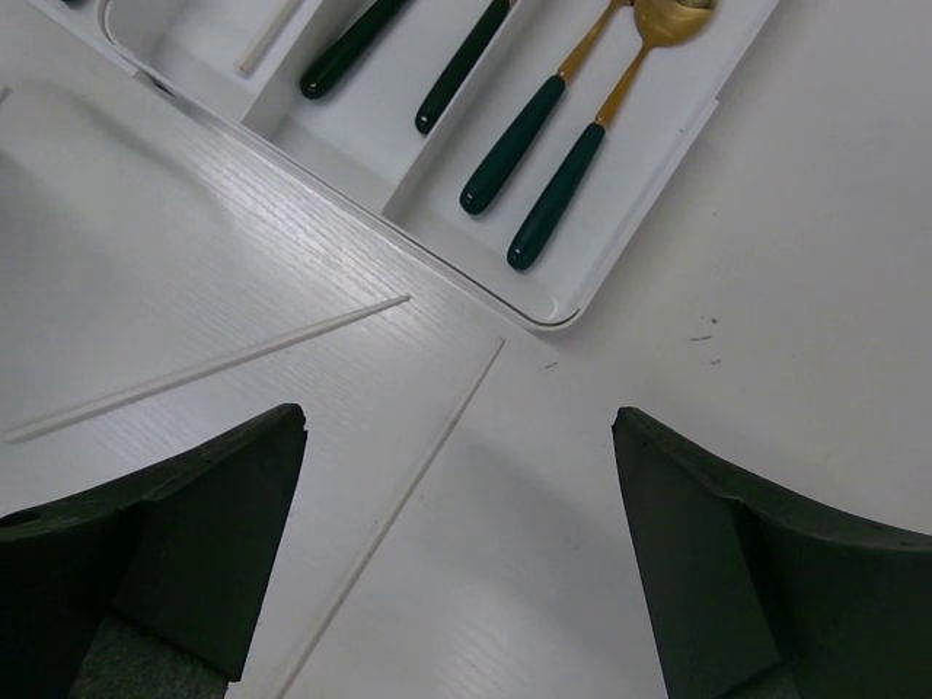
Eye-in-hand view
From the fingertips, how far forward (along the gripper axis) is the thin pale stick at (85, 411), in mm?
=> The thin pale stick at (85, 411): 87 mm.
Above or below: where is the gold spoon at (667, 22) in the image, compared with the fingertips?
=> The gold spoon at (667, 22) appears above the fingertips in the image.
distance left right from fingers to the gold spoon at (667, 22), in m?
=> 0.100 m right.
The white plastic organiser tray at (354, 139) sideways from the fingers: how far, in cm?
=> That's 6.1 cm left.
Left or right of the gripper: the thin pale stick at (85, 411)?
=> Left, I think.
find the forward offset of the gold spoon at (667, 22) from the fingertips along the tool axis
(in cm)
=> Approx. 23.1 cm.
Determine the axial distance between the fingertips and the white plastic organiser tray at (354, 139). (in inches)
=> The white plastic organiser tray at (354, 139): 7.6 in.
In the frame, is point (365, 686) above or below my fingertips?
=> In the frame, point (365, 686) is below the fingertips.
